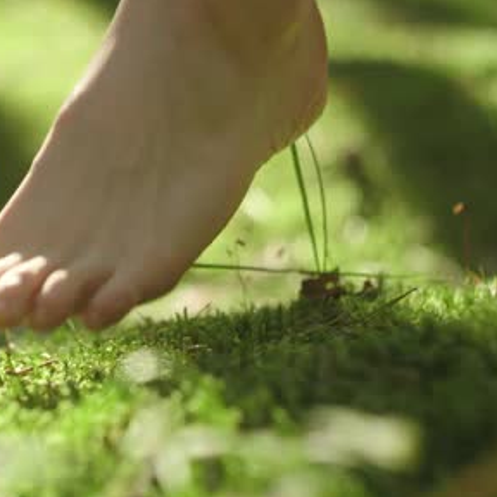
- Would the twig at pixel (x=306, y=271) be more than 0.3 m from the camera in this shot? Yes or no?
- yes
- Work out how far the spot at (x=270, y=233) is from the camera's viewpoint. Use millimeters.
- ~960 mm
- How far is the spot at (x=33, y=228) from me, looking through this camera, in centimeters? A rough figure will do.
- ~62 cm
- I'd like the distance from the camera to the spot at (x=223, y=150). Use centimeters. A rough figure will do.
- ~63 cm
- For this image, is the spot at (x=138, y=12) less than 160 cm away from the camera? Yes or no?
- yes
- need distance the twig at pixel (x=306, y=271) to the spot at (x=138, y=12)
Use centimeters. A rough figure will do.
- ~15 cm
